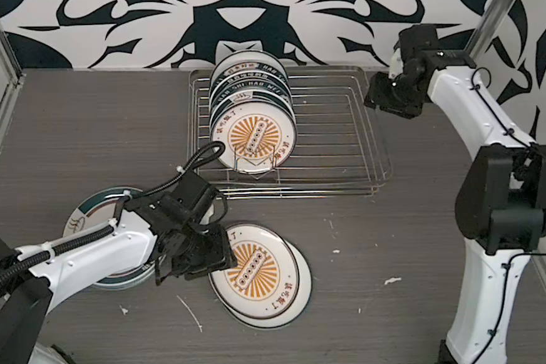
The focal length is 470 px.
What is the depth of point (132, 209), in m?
0.626
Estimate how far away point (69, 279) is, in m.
0.501
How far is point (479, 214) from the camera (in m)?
0.578
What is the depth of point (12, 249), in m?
0.482
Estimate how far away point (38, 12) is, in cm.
114.0
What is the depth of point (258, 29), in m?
1.177
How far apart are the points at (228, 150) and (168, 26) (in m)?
0.367
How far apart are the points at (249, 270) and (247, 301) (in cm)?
5.4
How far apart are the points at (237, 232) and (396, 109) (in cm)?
38.0
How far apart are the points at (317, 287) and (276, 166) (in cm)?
25.8
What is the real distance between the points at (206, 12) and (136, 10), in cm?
16.9
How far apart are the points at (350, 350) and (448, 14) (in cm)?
80.1
